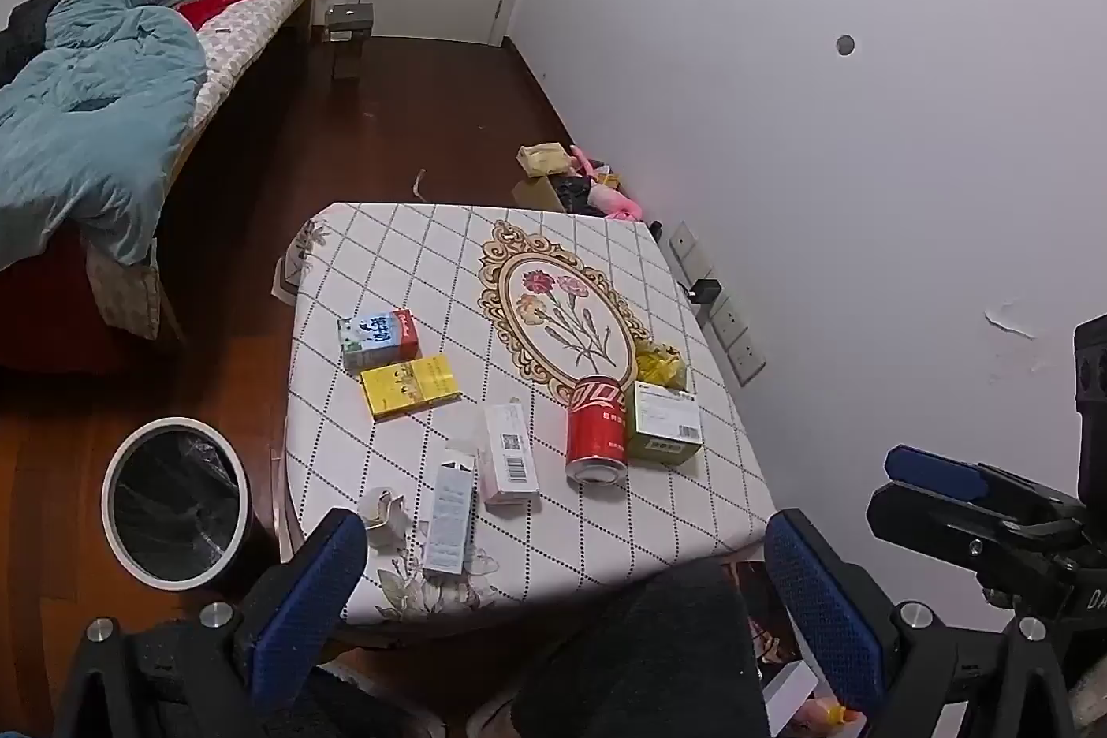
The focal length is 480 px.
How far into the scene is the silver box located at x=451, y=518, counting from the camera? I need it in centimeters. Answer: 42.1 centimeters.
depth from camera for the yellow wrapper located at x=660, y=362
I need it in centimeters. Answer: 57.9 centimeters.
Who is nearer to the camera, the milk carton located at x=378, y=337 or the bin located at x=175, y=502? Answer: The milk carton, by the look of it.
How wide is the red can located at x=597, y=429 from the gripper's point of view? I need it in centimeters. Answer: Around 6.2 centimeters, I'd say.
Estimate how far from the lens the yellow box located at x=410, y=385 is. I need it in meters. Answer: Somewhere near 0.509 meters.
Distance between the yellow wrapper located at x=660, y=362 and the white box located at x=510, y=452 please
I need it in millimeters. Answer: About 220 millimeters, straight-line.
